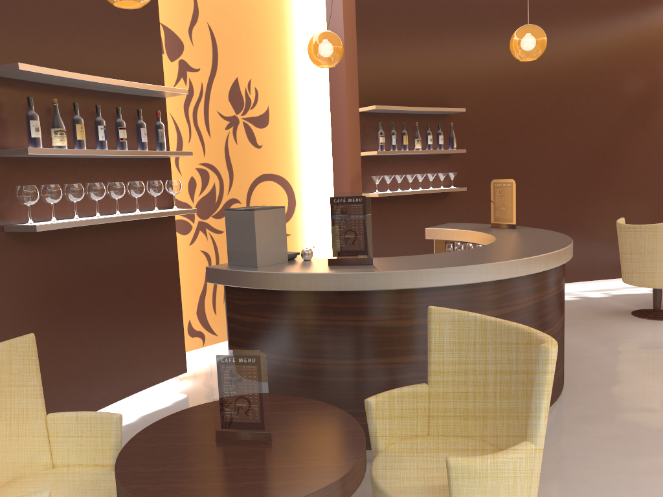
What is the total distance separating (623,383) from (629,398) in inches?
11.9

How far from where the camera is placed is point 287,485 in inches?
69.1

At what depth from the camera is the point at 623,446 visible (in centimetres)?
329

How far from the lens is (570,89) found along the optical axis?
7.09m

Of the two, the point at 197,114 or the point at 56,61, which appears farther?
the point at 197,114

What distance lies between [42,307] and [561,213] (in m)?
6.04

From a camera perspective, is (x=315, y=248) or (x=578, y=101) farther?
(x=578, y=101)

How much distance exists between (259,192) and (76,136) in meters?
2.57

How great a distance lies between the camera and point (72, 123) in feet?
11.6

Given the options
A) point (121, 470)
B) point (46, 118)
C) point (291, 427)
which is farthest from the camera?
point (46, 118)

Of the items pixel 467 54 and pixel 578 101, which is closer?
pixel 467 54

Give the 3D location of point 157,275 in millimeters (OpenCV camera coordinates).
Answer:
(-1309, 202, 4309)

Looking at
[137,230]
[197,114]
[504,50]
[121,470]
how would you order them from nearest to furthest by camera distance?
[121,470]
[137,230]
[197,114]
[504,50]

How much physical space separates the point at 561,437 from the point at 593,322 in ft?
9.16

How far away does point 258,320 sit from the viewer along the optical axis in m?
3.30

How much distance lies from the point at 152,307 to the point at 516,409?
289 cm

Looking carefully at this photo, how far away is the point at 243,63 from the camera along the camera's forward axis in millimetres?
5740

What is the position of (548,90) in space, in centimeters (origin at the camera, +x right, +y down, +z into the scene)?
(265, -193, 701)

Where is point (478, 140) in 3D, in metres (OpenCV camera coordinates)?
(1.73, -1.27, 6.75)

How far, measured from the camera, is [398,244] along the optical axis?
632 centimetres

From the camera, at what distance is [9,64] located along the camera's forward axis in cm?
306

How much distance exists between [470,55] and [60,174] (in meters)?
4.78

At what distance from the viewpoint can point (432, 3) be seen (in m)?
6.29
